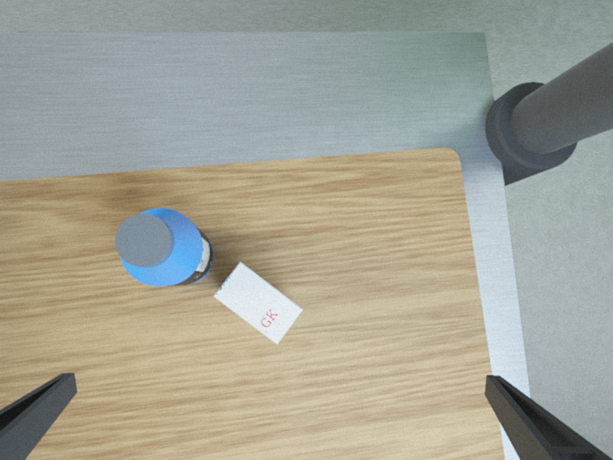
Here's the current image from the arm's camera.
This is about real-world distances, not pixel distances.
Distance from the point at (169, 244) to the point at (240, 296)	8 centimetres
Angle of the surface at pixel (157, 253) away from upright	90°
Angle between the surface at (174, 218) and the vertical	23°
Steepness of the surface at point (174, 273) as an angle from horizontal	67°
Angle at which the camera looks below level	80°
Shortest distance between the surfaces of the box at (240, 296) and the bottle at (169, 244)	2 centimetres
